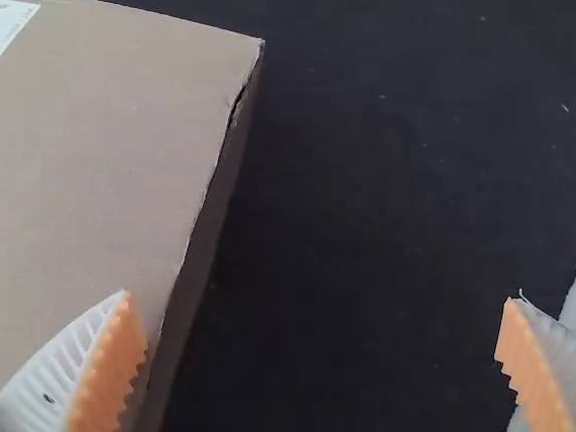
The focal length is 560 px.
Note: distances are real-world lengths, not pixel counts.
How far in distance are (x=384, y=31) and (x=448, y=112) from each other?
0.07m

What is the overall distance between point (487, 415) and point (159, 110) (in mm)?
174

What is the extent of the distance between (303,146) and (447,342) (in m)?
0.11

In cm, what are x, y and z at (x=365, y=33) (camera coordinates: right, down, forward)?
(4.5, -10.8, 31.1)

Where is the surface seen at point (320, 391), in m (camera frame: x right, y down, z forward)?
(0.011, 0.065, 0.199)

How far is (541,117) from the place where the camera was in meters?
0.30

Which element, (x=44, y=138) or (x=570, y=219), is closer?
(x=44, y=138)

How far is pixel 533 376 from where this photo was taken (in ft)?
0.36

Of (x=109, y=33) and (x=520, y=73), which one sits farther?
(x=520, y=73)

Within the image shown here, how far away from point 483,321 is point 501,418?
0.04m

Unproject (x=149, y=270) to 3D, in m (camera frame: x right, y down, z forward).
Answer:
(-0.040, 0.016, 0.156)

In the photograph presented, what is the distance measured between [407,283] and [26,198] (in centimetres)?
15.5

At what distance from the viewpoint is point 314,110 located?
0.27 metres

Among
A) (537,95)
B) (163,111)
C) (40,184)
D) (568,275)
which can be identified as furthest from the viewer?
(537,95)

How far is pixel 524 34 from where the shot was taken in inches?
13.86

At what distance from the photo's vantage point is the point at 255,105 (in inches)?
10.47

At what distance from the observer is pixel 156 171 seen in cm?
17.4

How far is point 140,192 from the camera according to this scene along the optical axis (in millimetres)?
169

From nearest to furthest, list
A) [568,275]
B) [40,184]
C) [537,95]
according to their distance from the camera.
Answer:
[40,184], [568,275], [537,95]

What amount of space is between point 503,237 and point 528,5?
236 mm

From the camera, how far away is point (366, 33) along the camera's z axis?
311mm

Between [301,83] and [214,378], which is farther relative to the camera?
[301,83]

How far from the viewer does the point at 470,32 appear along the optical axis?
0.34 meters
